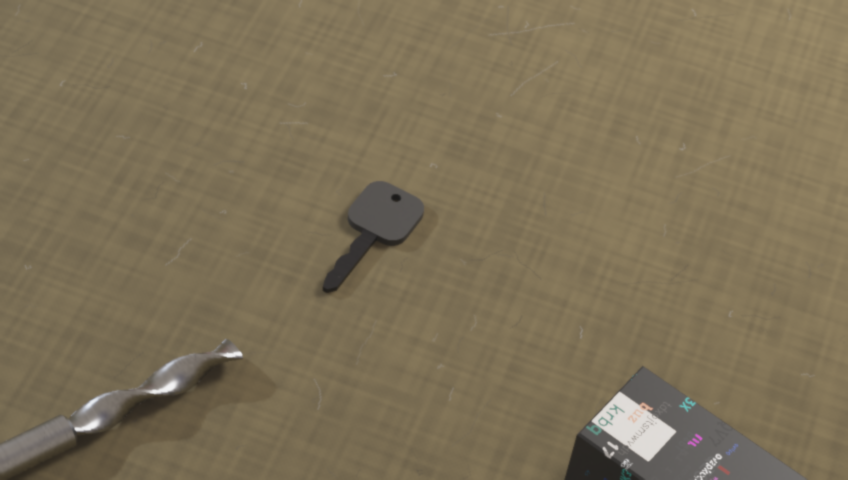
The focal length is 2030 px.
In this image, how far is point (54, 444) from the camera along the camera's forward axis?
689 mm

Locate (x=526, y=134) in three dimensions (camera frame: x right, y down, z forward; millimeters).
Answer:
(41, -42, 811)

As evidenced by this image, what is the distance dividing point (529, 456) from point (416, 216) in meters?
0.111

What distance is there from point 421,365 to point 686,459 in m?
0.113

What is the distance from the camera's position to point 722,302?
0.767 m

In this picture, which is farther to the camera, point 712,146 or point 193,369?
point 712,146

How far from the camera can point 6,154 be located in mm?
779

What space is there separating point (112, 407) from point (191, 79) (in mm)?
166

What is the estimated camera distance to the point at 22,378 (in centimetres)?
71.6

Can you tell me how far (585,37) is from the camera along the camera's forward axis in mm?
849

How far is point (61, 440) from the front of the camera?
2.263 ft

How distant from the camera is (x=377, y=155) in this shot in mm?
797

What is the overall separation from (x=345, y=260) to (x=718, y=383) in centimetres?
14.5

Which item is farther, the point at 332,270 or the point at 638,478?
the point at 332,270

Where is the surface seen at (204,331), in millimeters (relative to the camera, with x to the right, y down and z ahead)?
(-79, 33, 736)

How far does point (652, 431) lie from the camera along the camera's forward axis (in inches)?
26.53

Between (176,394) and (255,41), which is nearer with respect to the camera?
(176,394)
